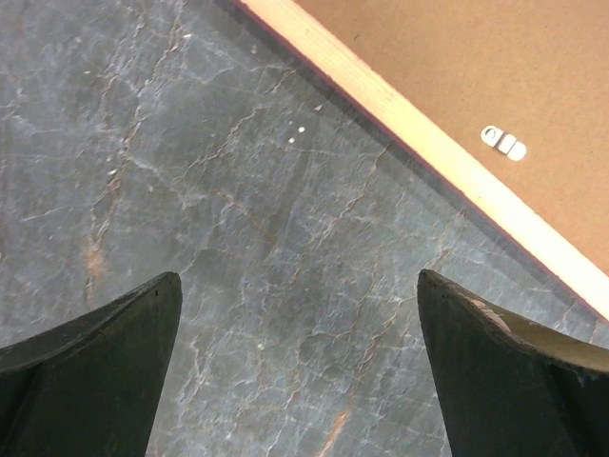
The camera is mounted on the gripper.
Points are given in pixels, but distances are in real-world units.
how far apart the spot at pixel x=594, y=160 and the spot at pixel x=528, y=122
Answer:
About 38 mm
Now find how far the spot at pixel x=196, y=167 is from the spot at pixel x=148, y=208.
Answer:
About 35 mm
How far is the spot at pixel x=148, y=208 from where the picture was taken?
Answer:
About 219 mm
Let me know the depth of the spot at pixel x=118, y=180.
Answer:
About 217 mm
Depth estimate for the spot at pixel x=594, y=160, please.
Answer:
About 199 mm
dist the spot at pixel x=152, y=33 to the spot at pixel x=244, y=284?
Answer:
About 136 mm
